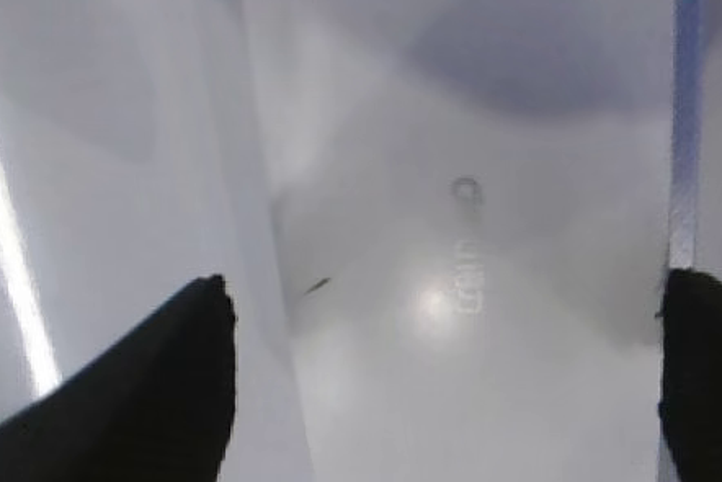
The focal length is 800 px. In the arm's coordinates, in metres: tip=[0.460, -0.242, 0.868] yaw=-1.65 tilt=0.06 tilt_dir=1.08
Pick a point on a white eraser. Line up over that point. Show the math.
White eraser: at (456, 121)
Spot straight below the gripper: (444, 305)
Error right in the image ≈ 0.002 m
Error up in the image ≈ 0.030 m
Image right, in the arm's axes = (cos(yaw), sin(yaw)) = (cos(-1.65), sin(-1.65)) = (-0.079, -0.997)
Image up, in the arm's axes = (-sin(yaw), cos(yaw)) = (0.997, -0.079)
Move = error right · image right + error up · image up = 0.002 · (-0.079, -0.997) + 0.030 · (0.997, -0.079) = (0.030, -0.004) m
Target = tip + move = (0.460, -0.242) + (0.030, -0.004) = (0.490, -0.246) m
Distance to move = √(0.030² + (-0.004)²) = 0.030 m
Lined up already (within 0.02 m)? 0.030 ≥ 0.02, so no
